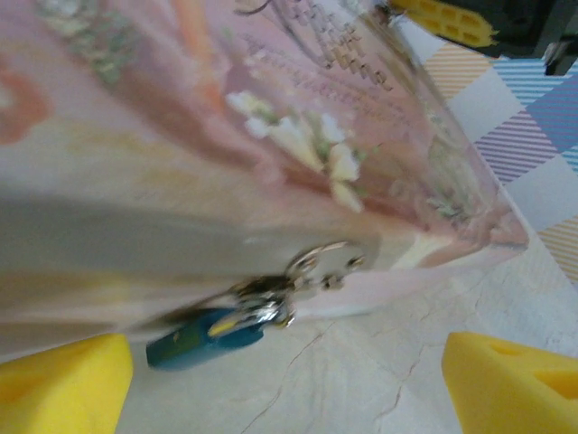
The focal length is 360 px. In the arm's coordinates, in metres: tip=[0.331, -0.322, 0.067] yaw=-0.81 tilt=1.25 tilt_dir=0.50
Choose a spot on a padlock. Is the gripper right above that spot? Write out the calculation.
Padlock: at (203, 336)
Spot straight below the gripper: (201, 393)
Offset right in the picture ≈ -0.021 m
Offset up in the picture ≈ 0.002 m
Picture right, in the arm's axes = (cos(yaw), sin(yaw)) = (cos(-0.81), sin(-0.81)) = (0.689, -0.724)
Picture up, in the arm's axes = (-sin(yaw), cos(yaw)) = (0.724, 0.689)
Move = offset right × picture right + offset up × picture up = -0.021 × (0.689, -0.724) + 0.002 × (0.724, 0.689) = (-0.013, 0.017) m
Target = tip + move = (0.331, -0.322) + (-0.013, 0.017) = (0.318, -0.305) m
Distance to move = √((-0.013)² + 0.017²) = 0.021 m
Lined up (within 0.02 m)? 0.021 ≥ 0.02, so no
